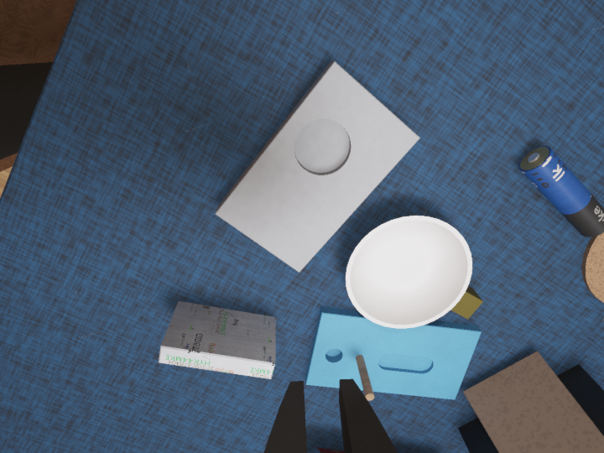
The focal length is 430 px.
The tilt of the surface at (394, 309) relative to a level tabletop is 52 degrees.
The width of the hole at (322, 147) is 34 mm.
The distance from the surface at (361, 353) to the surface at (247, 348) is 95 mm.
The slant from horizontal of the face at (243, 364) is 1 degree.
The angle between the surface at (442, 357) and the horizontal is 0 degrees.
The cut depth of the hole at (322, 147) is 6 mm.
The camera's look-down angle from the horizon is 67 degrees.
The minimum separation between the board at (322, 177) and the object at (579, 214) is 72 mm.
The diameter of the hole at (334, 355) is 13 mm.
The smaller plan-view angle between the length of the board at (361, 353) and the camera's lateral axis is 10 degrees.
